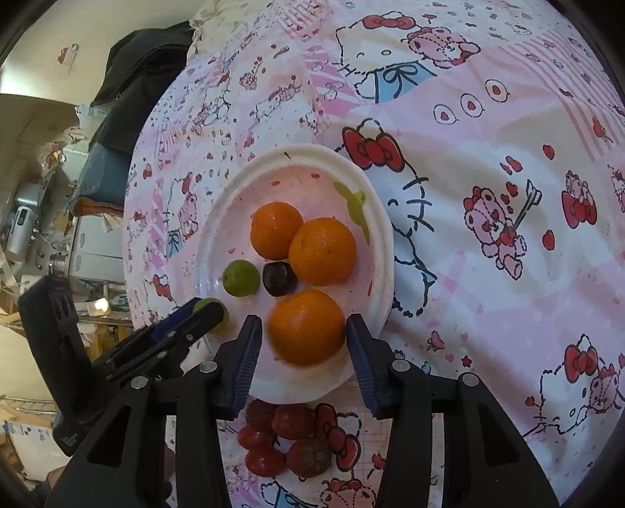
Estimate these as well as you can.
Q1. Depth estimate for point (269, 62), please. (Unit: inches)
A1. 9.5 inches.

Q2. Depth estimate for the cloth seen at (488, 273), please. (Unit: inches)
A2. 3.9 inches.

Q3. Depth estimate for point (395, 174), please. (Unit: inches)
A3. 5.4 inches.

Q4. Depth estimate for point (457, 376), please. (Unit: inches)
A4. 3.8 inches.

